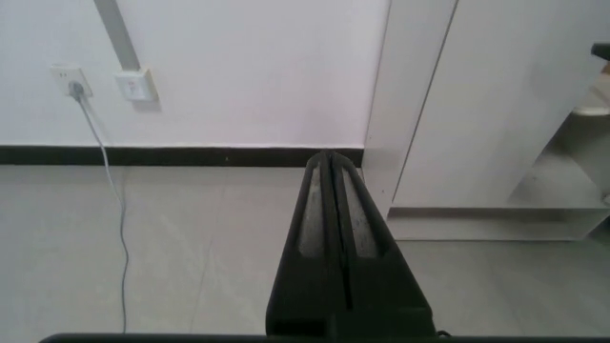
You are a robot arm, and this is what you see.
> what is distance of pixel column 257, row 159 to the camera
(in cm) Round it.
Its depth is about 80 cm.
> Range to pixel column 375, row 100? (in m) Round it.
The camera is 0.67 m from pixel column 375, row 100.
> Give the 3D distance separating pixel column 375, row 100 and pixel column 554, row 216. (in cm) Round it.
Close to 52 cm.
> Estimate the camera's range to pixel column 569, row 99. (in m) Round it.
The depth is 0.43 m.
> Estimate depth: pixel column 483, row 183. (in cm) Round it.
About 56 cm.
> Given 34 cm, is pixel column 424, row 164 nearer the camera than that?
No.
